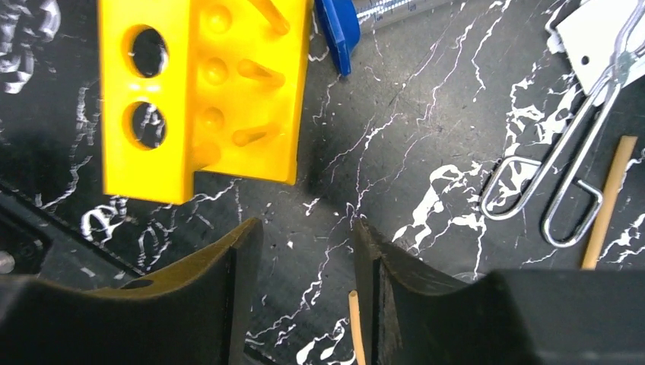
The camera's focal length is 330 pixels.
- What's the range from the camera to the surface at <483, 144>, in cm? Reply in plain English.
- The depth of the surface at <483, 144> is 22.5 centimetres.
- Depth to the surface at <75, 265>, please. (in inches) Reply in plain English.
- Seen from the camera, the surface at <75, 265> lies at a depth of 10.9 inches.
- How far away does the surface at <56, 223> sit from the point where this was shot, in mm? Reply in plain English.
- From the lens, the surface at <56, 223> is about 267 millimetres away.
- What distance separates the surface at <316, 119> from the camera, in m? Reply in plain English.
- Measured from the camera, the surface at <316, 119> is 0.230 metres away.
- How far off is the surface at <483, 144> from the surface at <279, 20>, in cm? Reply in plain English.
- Taking depth into account, the surface at <279, 20> and the surface at <483, 144> are 15.4 centimetres apart.
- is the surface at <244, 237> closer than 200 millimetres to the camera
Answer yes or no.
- Yes
